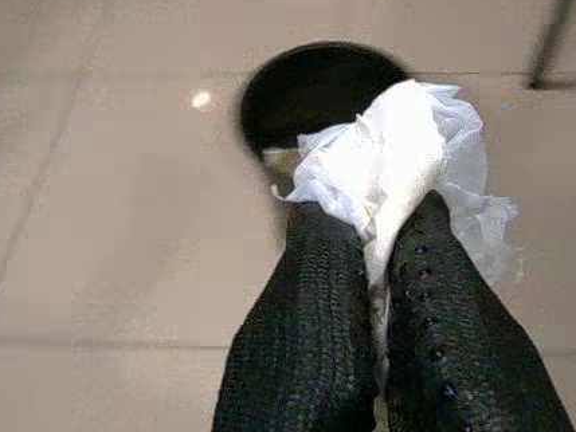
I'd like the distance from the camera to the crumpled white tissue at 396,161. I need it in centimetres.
The crumpled white tissue at 396,161 lies at roughly 8.6 centimetres from the camera.

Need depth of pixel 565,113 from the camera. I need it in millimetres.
Pixel 565,113 lies at roughly 917 millimetres from the camera.

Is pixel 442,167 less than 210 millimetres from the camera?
Yes

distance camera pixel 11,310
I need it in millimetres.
The camera sees pixel 11,310 at a depth of 875 millimetres.

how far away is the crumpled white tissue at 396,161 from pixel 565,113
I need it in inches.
In the real scene, pixel 565,113 and the crumpled white tissue at 396,161 are separated by 38.4 inches, point to point.

